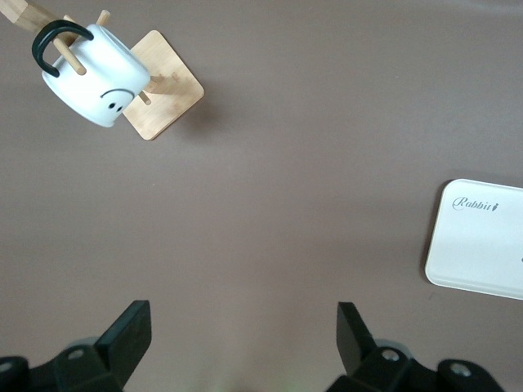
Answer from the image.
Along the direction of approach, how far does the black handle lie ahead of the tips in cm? 18.3 cm
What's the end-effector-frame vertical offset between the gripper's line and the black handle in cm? 22.7 cm up
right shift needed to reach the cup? No
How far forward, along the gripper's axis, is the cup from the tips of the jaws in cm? 21.9 cm
